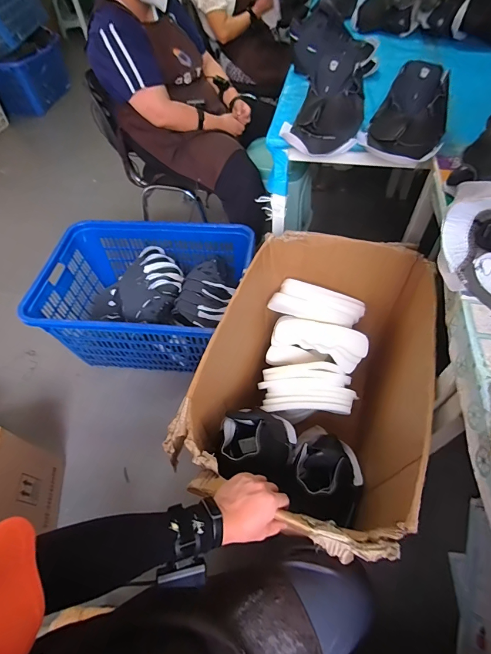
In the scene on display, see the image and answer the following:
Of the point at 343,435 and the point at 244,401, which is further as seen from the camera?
the point at 343,435

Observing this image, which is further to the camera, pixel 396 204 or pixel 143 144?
pixel 396 204

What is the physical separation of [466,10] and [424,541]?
1.820 metres

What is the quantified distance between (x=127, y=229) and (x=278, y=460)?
1.082 m

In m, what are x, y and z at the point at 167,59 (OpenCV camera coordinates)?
(-0.281, -0.965, 1.227)

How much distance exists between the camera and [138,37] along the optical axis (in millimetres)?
1165

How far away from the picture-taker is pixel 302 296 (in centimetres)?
102.4

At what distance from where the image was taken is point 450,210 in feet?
1.860

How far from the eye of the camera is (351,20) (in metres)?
1.416

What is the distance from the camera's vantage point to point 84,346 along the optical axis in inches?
49.03

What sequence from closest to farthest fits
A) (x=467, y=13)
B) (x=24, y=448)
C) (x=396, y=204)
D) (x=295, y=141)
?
1. (x=295, y=141)
2. (x=24, y=448)
3. (x=467, y=13)
4. (x=396, y=204)

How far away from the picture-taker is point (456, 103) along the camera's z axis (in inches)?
37.84

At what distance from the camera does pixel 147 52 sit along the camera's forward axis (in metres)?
1.182

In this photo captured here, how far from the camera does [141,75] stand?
115.2 cm

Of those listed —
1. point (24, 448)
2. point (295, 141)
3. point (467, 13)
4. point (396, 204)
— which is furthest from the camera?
point (396, 204)

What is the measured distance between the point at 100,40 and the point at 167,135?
1.086ft

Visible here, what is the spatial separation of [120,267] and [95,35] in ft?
2.611

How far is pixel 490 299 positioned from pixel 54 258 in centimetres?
130.8

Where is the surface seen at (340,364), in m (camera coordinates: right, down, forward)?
(0.288, 0.114, 1.026)

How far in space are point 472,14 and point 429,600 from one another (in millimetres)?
1950

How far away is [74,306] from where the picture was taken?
1361 millimetres

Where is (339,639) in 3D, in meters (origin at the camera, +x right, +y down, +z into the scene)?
(0.142, 0.475, 0.517)
